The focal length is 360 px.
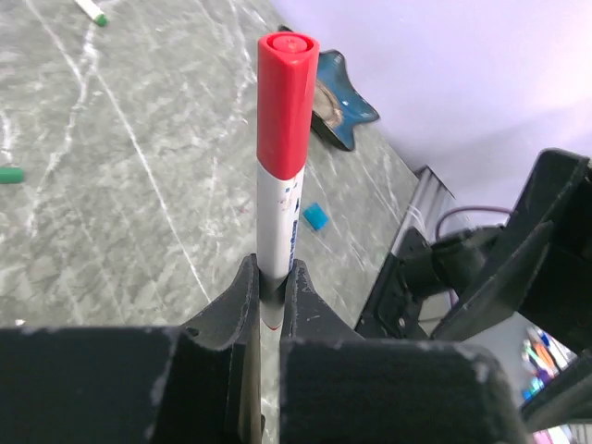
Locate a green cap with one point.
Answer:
(9, 174)

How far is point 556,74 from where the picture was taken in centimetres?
54.7

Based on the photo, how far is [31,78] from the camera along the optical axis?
1.088ft

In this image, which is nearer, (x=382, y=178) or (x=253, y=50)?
(x=253, y=50)

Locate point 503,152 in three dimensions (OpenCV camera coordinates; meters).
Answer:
(0.379, -0.131, 0.651)

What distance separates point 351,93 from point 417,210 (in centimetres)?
23.5

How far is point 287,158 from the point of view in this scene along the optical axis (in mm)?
88

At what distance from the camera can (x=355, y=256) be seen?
0.50m

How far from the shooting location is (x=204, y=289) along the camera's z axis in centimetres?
35.1

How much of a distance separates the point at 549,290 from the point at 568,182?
64 mm

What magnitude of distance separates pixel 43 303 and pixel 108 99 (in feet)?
0.70

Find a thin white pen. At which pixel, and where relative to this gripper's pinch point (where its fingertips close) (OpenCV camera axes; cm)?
(275, 222), offset (0.0, -1.8, -4.4)

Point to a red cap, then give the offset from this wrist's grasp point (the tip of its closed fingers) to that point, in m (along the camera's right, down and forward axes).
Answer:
[285, 102], offset (0.004, -0.044, -0.072)

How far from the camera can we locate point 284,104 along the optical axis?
7.7 cm

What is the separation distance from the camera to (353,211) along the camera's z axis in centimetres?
53.7

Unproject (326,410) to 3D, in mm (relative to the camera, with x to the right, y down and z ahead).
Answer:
(3, 16, 31)

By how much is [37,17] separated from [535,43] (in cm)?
64.6

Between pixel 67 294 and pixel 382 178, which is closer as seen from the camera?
pixel 67 294

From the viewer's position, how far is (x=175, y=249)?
34.9 centimetres

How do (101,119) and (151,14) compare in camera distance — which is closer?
(101,119)
